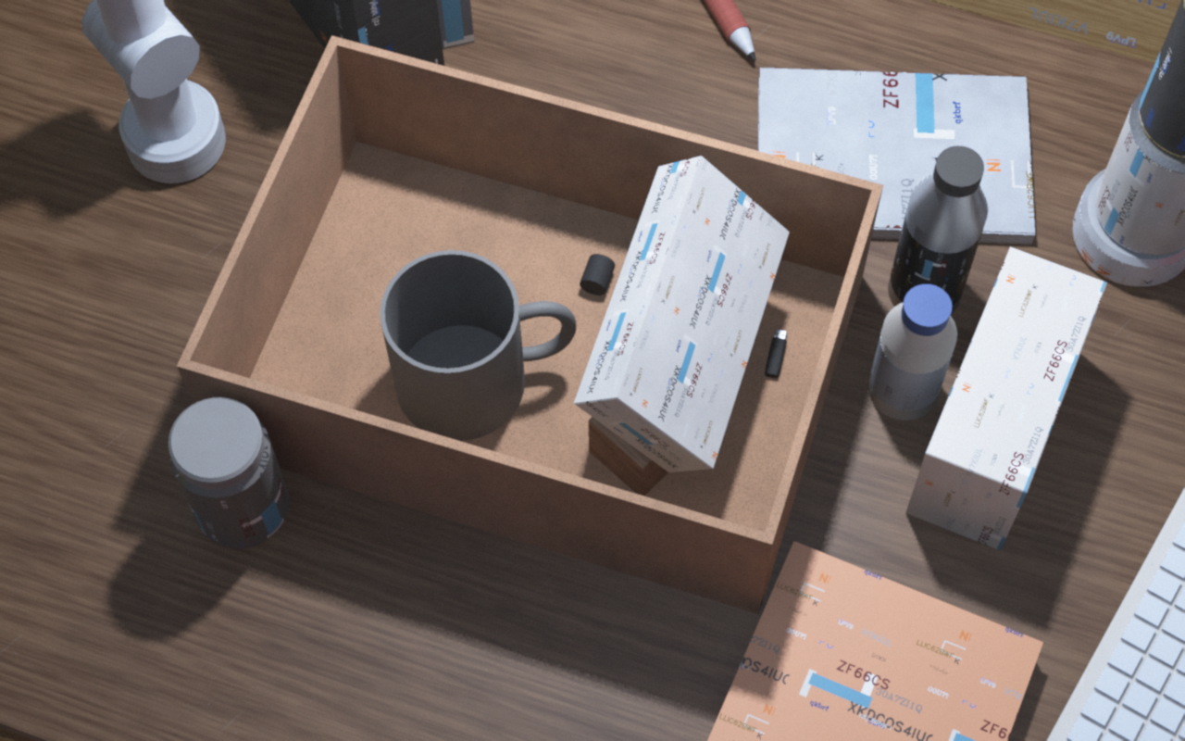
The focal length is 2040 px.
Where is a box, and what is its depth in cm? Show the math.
Location: (683, 317)
Opposite edges: (638, 450), (733, 184)
Span in the image = √((733 − 638)² + (450 − 184)²) = 282 px
Real span ≈ 18.4 cm
Distance from the camera = focal length × real span / span in the image = 2040 × 18.4 / 282 = 133.1 cm
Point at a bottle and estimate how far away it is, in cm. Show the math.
Location: (941, 227)
Opposite edges: (904, 219), (980, 238)
Span in the image = √((980 − 904)² + (238 − 219)²) = 78 px
Real span ≈ 5.0 cm
Distance from the camera = focal length × real span / span in the image = 2040 × 5.0 / 78 = 130.8 cm
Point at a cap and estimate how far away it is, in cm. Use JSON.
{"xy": [597, 274], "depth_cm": 139.0}
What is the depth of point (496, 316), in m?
1.359
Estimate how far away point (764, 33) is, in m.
1.506
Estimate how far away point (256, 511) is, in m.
1.280
